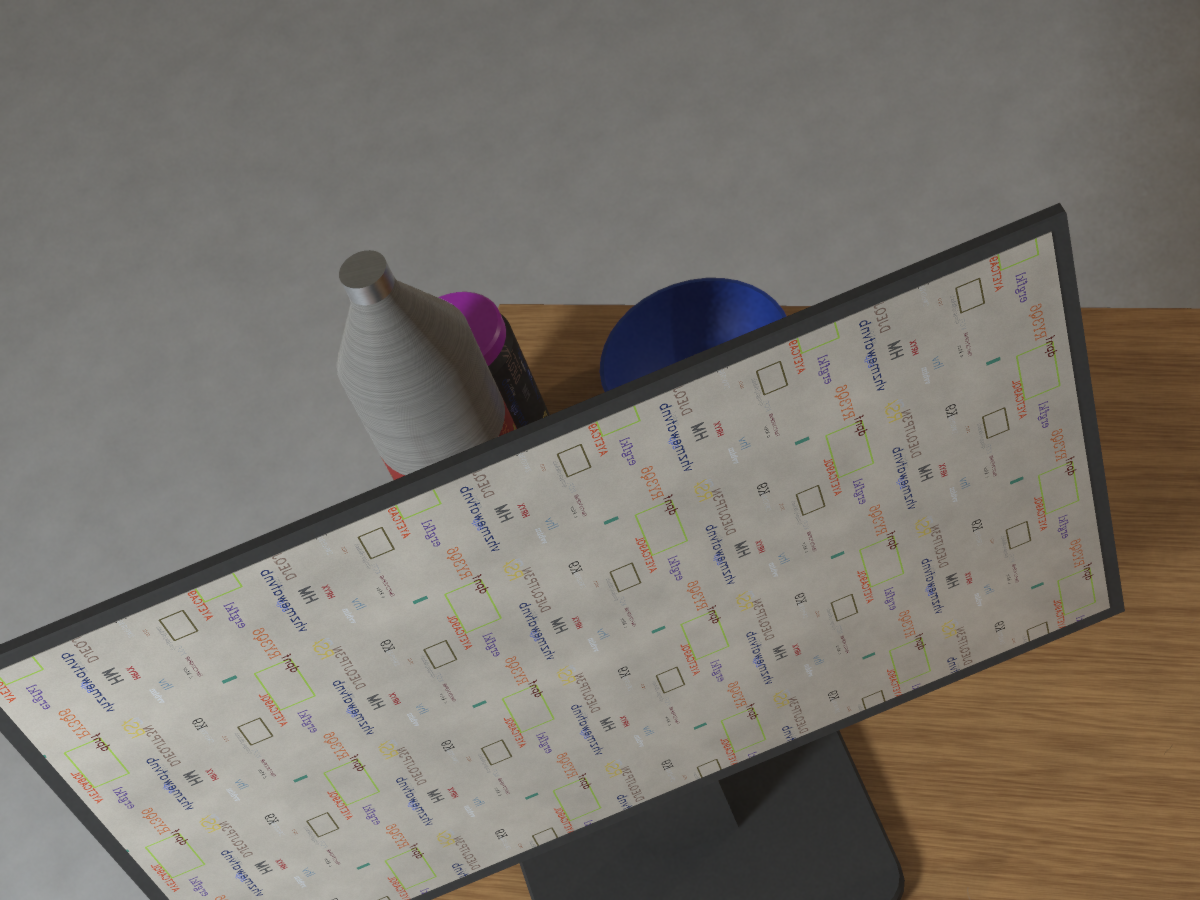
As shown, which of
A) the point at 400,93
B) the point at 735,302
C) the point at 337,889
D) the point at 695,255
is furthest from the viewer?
the point at 400,93

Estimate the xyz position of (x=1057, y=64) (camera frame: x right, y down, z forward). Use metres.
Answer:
(0.508, -0.428, 2.660)

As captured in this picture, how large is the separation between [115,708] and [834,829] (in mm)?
485

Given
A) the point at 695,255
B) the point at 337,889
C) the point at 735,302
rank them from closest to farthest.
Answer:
the point at 337,889
the point at 735,302
the point at 695,255

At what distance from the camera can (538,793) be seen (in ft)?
4.53

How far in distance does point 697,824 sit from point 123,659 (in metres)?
0.44

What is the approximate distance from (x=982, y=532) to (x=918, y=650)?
10.1 centimetres

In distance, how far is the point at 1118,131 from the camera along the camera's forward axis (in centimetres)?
257.9

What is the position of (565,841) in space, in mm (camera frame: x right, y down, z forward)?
(-21, 233, 1427)

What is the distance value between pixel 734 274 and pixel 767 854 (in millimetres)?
1201

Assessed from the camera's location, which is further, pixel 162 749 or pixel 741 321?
pixel 741 321

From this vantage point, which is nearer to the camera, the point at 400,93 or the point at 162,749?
the point at 162,749

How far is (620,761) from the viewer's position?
1.38 m

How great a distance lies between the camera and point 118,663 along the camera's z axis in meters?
1.18

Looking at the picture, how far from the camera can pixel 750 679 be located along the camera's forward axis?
4.460 feet

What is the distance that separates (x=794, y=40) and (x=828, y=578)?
1.58 meters

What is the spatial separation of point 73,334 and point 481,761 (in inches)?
62.56

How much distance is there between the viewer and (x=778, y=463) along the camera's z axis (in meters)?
1.22

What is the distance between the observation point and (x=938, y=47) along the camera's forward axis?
2.72 m

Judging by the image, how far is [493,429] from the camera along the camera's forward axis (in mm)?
1533

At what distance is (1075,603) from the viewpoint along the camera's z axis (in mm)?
1404

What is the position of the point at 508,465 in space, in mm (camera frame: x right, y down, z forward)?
(-44, 8, 1162)
